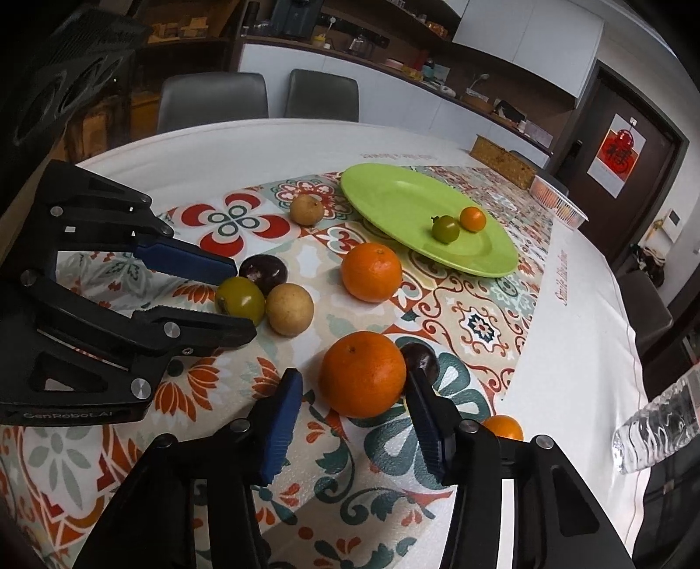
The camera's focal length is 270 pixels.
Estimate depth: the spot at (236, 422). 7.5 cm.
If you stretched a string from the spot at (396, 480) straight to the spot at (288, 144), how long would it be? 44.1 cm.
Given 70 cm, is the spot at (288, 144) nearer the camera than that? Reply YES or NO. YES.
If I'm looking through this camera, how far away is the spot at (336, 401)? 10.8 cm.
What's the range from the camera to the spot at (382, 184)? 30.7 cm.
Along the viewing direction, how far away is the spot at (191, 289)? 14.5 cm.
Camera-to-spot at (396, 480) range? 10.7 cm.
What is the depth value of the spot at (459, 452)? 6.8 cm.
